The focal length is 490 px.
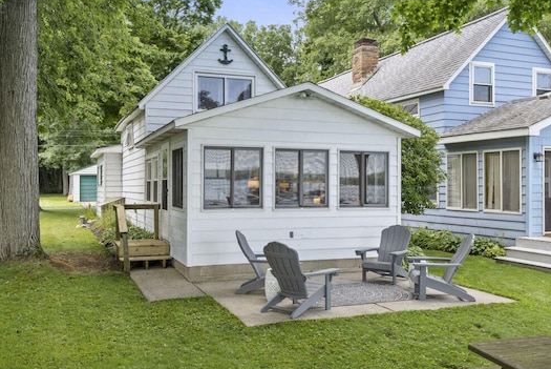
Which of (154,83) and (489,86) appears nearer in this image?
(489,86)

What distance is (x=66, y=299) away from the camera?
705 cm

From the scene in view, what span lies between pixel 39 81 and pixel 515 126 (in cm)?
1165

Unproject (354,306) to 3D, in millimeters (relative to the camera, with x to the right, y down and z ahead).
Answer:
(1101, 1705, 6839)

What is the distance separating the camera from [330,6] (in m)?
31.1

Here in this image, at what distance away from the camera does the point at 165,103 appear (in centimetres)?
1315

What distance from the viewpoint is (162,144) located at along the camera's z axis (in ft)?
35.5

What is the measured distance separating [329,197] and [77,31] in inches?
299

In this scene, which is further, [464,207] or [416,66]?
[416,66]

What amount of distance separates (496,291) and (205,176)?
5170mm

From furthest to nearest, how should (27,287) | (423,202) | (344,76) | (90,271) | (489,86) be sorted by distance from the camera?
(344,76)
(489,86)
(423,202)
(90,271)
(27,287)

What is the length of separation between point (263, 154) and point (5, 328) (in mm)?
4873

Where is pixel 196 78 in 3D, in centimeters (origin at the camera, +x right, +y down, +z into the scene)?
(-216, -290, 1324)

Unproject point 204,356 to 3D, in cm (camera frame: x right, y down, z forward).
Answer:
(-70, 169, 478)

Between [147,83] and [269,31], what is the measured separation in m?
21.5

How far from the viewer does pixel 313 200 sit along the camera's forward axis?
9179 mm

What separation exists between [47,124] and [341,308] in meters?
14.1

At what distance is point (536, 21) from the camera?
6.25 m

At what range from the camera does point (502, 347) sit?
3117mm

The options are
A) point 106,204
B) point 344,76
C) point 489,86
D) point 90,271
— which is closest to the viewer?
point 90,271

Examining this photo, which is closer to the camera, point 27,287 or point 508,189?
point 27,287

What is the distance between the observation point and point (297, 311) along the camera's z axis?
20.4ft

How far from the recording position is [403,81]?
16112 mm
